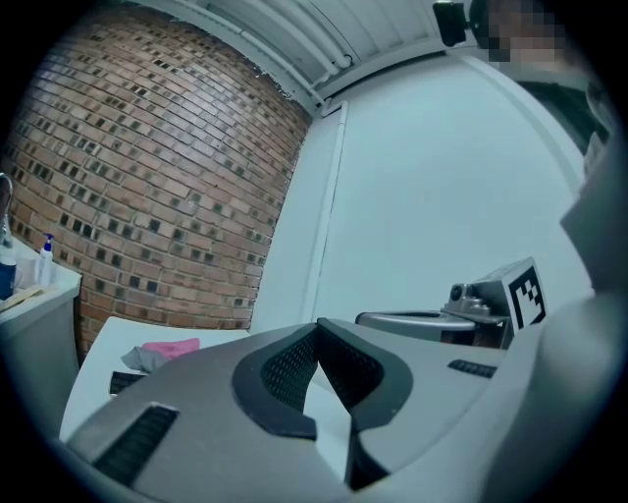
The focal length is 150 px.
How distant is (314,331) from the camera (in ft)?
0.317

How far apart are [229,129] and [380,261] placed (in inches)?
38.83

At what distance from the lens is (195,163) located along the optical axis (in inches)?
20.30

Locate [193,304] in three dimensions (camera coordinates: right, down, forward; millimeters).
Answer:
(-544, 236, 532)

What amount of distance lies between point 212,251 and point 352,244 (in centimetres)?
61.7

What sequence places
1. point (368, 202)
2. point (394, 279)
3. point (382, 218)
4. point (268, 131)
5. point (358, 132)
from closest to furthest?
point (394, 279)
point (382, 218)
point (368, 202)
point (358, 132)
point (268, 131)

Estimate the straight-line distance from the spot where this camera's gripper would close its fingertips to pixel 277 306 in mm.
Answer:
593

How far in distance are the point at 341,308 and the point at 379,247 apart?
0.229 metres

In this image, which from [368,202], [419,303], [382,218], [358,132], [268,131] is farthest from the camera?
[268,131]

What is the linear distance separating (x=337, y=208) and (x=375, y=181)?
0.190 meters

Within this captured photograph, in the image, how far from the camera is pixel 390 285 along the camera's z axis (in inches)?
15.22

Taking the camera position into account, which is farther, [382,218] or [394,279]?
[382,218]

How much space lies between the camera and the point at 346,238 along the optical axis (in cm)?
52.9

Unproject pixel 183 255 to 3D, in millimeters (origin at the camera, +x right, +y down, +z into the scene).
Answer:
(-565, 20, 508)

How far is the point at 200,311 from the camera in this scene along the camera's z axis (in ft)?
1.810

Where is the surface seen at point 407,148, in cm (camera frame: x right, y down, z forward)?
(37.1, -41.3, 46.8)

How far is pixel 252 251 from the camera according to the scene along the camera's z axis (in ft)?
2.499

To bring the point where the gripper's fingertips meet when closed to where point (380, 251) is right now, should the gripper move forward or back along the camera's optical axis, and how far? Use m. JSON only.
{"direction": "forward", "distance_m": 0.327}

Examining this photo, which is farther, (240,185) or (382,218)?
(240,185)

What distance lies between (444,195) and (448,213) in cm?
6.7

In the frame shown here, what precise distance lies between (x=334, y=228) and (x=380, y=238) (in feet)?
0.630

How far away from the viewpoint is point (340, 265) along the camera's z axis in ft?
1.663

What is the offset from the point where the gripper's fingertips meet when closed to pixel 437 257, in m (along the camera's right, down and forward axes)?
(0.315, -0.036, 0.218)

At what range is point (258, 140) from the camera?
74.9cm

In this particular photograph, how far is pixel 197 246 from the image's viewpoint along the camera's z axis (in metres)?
0.556

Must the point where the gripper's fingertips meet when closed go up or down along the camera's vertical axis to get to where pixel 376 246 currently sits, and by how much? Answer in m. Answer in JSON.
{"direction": "up", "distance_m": 0.070}

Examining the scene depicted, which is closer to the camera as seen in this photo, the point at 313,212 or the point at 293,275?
the point at 293,275
